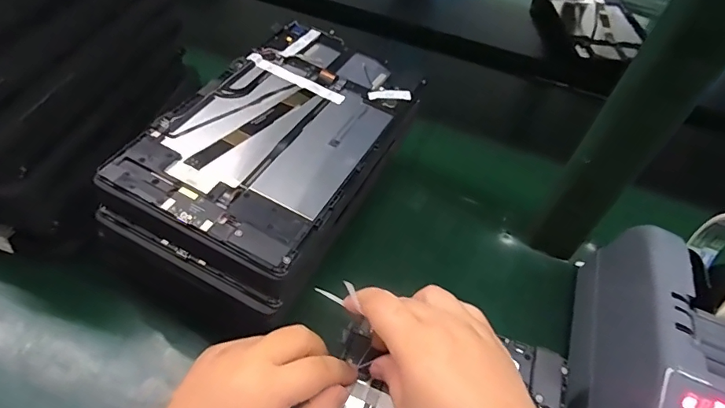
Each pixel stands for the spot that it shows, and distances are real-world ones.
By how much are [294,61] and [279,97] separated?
0.050m

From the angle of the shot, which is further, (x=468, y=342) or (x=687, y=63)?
(x=687, y=63)

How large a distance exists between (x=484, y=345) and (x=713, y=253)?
0.238m

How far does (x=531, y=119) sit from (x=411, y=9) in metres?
0.655

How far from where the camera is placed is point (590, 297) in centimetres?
39.2

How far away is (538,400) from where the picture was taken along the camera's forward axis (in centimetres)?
29.7

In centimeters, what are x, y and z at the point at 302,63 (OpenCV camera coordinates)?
(-5.4, -12.5, 40.9)

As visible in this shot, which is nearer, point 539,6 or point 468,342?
point 468,342

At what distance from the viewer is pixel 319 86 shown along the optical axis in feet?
1.293

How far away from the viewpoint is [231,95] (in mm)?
375

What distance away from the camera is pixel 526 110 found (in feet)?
3.209

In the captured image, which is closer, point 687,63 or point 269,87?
point 687,63

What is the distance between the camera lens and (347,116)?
0.375 metres

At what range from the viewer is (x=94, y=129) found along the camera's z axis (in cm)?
40.0

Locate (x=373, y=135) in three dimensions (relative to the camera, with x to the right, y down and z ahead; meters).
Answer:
(0.008, -0.054, 0.361)

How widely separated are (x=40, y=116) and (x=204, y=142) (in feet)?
0.394

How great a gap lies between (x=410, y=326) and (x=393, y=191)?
0.262 m

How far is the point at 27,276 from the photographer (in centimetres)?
40.8

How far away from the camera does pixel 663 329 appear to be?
0.897ft

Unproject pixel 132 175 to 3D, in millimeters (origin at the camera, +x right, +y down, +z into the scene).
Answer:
(-153, -19, 306)

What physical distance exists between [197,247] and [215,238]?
2.5 centimetres

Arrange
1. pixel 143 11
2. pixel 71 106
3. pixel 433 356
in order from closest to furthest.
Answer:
pixel 433 356, pixel 71 106, pixel 143 11

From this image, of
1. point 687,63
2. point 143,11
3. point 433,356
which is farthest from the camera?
point 143,11
